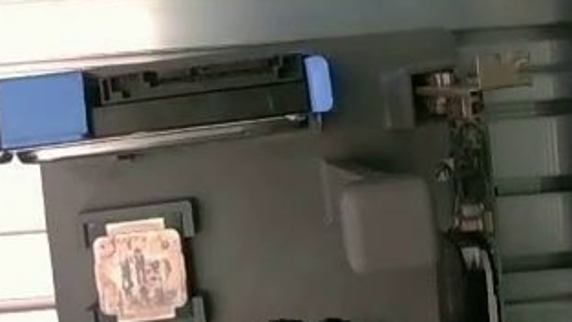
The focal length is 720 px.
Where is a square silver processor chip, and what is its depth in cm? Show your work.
Pixel: (141, 275)
Endpoints: (133, 223), (147, 320)
Span in the image = √((147 - 133)² + (320 - 223)²) = 98 px
Actual span ≈ 4.8 cm
Depth = focal length × actual span / span in the image = 720 × 4.8 / 98 = 35.3 cm
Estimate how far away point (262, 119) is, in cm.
21.7
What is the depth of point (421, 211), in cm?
22.6
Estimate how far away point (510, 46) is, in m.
0.374
